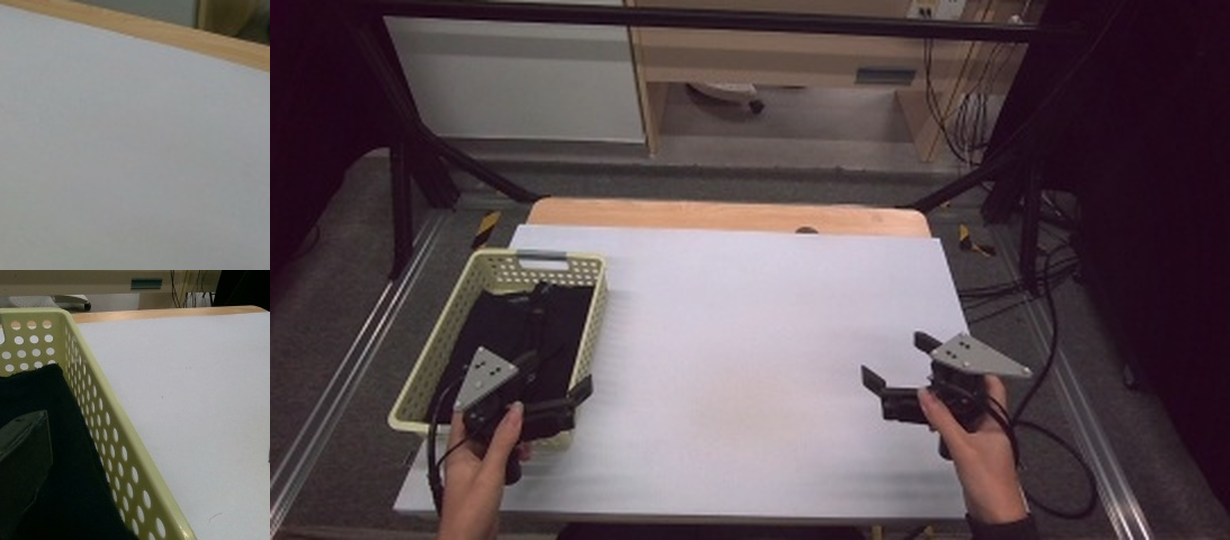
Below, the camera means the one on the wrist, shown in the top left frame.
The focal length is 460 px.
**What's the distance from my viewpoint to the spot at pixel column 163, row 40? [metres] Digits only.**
0.535

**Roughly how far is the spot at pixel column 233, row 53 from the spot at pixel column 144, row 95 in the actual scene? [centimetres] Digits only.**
15.5

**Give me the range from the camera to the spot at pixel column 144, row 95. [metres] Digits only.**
0.402

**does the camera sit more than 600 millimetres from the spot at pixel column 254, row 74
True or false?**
false

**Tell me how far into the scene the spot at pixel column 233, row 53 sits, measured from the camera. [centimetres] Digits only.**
51.0

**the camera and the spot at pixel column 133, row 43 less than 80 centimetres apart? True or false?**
true

